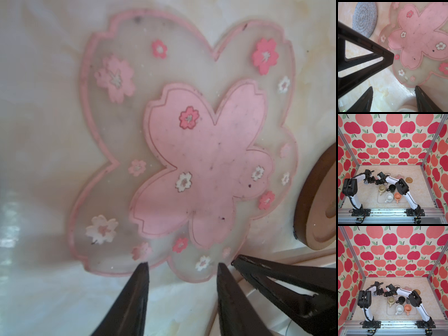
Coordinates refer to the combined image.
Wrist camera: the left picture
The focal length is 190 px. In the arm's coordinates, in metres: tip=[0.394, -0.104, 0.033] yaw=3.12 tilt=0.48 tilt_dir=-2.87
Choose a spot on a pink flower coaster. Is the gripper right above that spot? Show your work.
Pink flower coaster: pixel (196, 162)
Spot straight below the gripper: (165, 245)
Gap right in the image ≈ 0.020 m
Gap up in the image ≈ 0.046 m
Image right, in the arm's axes = (cos(yaw), sin(yaw)) = (cos(3.12), sin(3.12)) = (-1.000, 0.022)
Image up, in the arm's axes = (-sin(yaw), cos(yaw)) = (-0.022, -1.000)
Move = gap right × image right + gap up × image up = 0.020 × (-1.000, 0.022) + 0.046 × (-0.022, -1.000) = (-0.021, -0.046) m
Goal = tip + move = (0.394, -0.104) + (-0.021, -0.046) = (0.373, -0.150) m
Distance to move = √((-0.021)² + (-0.046)²) = 0.051 m
Lined up (within 0.02 m)? 0.051 ≥ 0.02, so no
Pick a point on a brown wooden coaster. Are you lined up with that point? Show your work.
Brown wooden coaster: pixel (333, 195)
Spot straight below the gripper: (165, 245)
Gap right in the image ≈ 0.169 m
Gap up in the image ≈ -0.005 m (measured in the arm's xy plane; from this camera angle, the point appears above the landing spot)
Image right, in the arm's axes = (cos(yaw), sin(yaw)) = (cos(3.12), sin(3.12)) = (-1.000, 0.022)
Image up, in the arm's axes = (-sin(yaw), cos(yaw)) = (-0.022, -1.000)
Move = gap right × image right + gap up × image up = 0.169 × (-1.000, 0.022) + (-0.005) × (-0.022, -1.000) = (-0.169, 0.009) m
Goal = tip + move = (0.394, -0.104) + (-0.169, 0.009) = (0.225, -0.095) m
Distance to move = √((-0.169)² + 0.009²) = 0.169 m
Lined up (within 0.02 m)? 0.169 ≥ 0.02, so no
